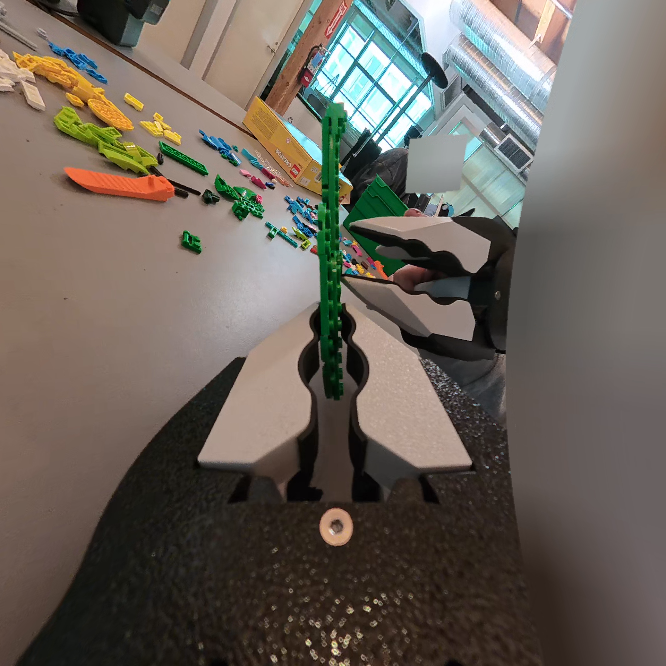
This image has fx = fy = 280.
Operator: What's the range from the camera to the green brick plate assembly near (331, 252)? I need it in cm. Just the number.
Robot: 12.3
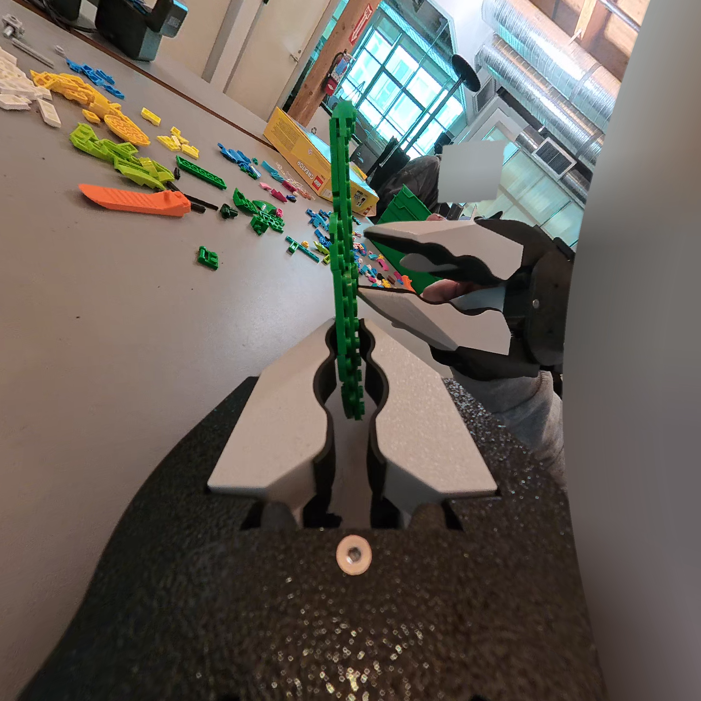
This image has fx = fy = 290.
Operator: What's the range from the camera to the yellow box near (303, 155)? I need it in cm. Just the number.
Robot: 60.0
